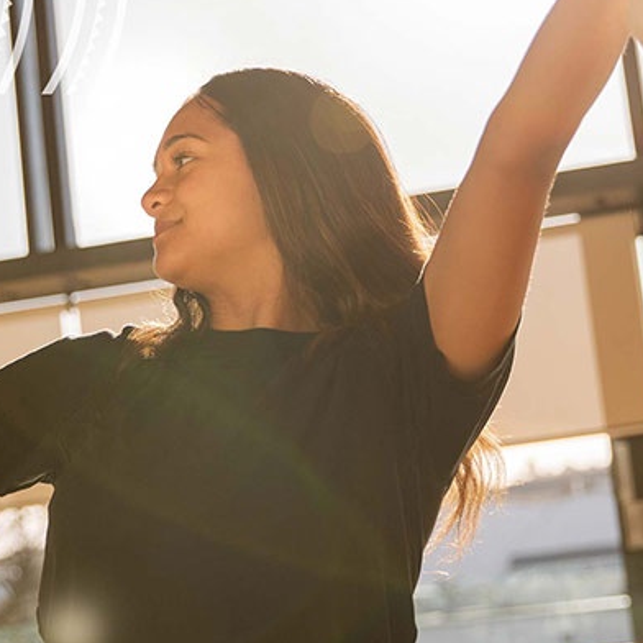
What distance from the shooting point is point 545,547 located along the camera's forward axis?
12.2ft

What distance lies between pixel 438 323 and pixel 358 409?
8cm

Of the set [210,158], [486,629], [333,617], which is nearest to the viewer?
[333,617]

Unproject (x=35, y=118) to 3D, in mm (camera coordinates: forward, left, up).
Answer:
(4197, 818, 578)

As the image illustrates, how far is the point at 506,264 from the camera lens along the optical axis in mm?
1027

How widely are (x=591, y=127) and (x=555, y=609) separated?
1207 mm

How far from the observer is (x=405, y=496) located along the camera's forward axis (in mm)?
1078

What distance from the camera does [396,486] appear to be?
106cm

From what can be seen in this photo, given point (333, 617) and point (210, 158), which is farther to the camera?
point (210, 158)

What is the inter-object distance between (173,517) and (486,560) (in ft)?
9.23

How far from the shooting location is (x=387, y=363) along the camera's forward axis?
110 cm

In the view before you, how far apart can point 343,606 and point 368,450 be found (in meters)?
0.11

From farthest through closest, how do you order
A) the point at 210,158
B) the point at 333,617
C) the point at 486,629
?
the point at 486,629 → the point at 210,158 → the point at 333,617

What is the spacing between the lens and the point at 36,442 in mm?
1124

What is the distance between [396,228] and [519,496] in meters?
2.58

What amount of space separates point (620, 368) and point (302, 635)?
276cm

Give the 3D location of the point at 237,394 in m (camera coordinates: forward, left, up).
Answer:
(1.10, 0.06, -0.05)

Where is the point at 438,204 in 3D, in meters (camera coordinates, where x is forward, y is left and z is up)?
(3.65, -0.29, 0.29)

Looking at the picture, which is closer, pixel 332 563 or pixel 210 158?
pixel 332 563

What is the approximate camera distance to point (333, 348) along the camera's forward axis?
112 centimetres

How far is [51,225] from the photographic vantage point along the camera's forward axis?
13.6 feet

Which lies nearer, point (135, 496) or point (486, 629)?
point (135, 496)

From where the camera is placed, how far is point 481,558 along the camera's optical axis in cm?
378
